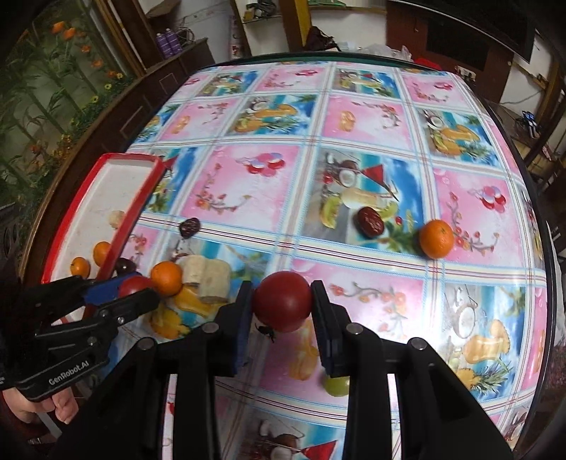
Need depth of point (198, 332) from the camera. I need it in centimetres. about 7.2 cm
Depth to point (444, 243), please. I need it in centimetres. about 14.7 cm
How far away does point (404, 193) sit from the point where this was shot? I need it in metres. about 0.203 m
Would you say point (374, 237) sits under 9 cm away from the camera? no
